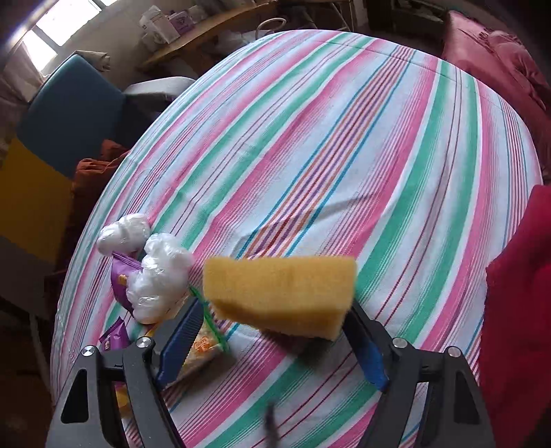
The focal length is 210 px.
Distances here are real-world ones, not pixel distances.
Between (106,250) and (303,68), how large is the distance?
0.32 meters

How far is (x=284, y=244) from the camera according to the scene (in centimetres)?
15.1

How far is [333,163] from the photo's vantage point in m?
0.16

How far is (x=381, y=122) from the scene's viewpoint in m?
0.15

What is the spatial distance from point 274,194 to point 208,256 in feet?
0.24

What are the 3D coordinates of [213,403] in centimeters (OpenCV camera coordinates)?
(-4.6, 13.1, 13.1)

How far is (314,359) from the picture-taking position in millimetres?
122

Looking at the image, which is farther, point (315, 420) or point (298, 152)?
point (298, 152)

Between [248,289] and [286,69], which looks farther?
[286,69]

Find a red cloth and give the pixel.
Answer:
(520, 293)

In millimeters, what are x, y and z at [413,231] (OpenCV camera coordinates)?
(98, -7, 122)

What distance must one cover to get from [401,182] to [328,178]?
0.06m

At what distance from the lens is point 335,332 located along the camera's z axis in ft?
0.30

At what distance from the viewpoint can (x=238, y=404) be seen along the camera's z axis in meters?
0.13

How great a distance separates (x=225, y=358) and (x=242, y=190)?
13.7 centimetres

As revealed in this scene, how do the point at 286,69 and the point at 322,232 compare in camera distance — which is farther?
the point at 286,69

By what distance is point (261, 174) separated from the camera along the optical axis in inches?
6.87

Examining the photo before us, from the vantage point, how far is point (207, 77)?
0.27 m

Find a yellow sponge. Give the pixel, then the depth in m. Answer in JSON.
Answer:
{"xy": [282, 293], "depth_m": 0.087}
